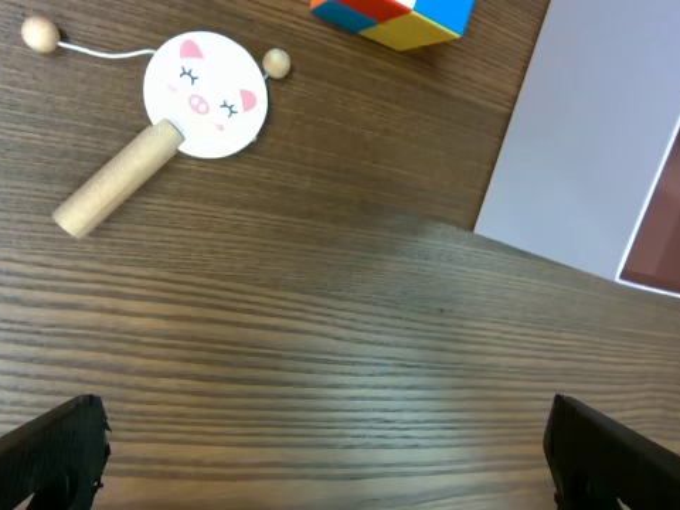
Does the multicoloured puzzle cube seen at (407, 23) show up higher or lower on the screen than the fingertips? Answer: higher
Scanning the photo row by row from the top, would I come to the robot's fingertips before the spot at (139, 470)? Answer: yes
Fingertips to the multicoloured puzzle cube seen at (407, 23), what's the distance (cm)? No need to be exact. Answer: 16 cm
